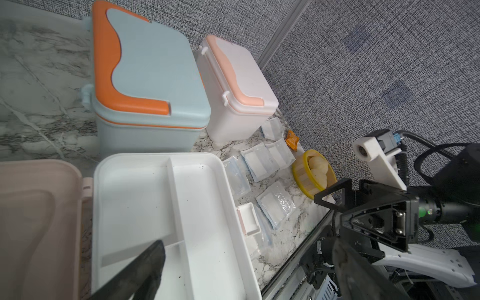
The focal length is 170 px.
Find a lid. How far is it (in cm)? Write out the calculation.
Position in the image: (149, 85)
Opposite edges: (94, 64), (195, 64)
Size in the image = 195 − 94 = 101 px
True size ≈ 14.6 cm
Distance = focal length × true size / size in the image = 170 × 14.6 / 101 = 24.6 cm
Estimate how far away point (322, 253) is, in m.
0.447
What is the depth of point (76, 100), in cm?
31.2
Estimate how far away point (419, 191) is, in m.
0.241
